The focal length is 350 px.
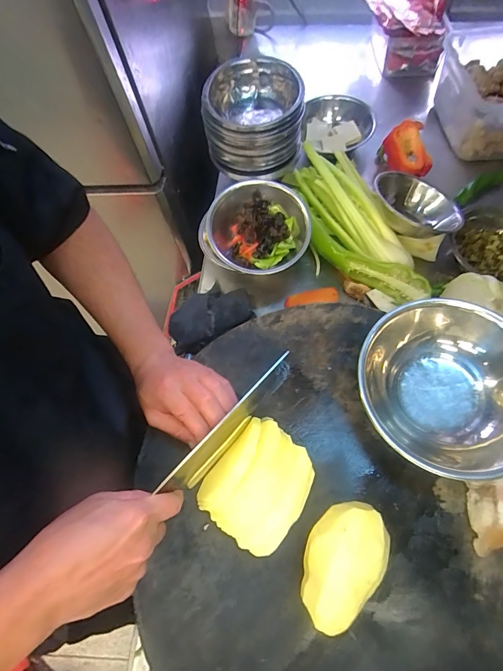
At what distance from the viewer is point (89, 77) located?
1.586 feet

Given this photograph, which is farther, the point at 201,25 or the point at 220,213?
the point at 201,25

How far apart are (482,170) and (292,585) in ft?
2.755

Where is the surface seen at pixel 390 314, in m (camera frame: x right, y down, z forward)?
(0.161, -0.023, 0.392)

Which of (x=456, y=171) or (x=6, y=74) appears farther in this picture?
(x=456, y=171)

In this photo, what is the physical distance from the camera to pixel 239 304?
54.2 cm

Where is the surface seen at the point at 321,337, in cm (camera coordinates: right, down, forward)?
(9.5, 0.3, 45.5)

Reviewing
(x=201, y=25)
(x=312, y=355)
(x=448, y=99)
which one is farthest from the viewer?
(x=201, y=25)

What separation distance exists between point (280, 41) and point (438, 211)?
0.793 m

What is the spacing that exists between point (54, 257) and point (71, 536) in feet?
0.874

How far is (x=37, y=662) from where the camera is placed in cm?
103.9

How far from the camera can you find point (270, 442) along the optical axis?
37.7 cm

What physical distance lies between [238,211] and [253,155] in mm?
119

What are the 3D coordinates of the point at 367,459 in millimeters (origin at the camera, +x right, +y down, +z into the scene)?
(132, 139, 384)

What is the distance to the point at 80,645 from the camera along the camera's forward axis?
1.079 meters

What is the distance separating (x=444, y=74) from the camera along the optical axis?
2.385ft

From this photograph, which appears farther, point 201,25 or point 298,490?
point 201,25

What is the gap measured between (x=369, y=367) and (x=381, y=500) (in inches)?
5.67

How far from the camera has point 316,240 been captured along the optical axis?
0.587 meters

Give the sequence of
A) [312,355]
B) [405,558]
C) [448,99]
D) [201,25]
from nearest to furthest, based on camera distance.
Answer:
1. [405,558]
2. [312,355]
3. [448,99]
4. [201,25]

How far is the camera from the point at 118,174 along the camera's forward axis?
0.602 m

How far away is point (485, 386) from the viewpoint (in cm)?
34.3

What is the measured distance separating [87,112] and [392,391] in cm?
55.4
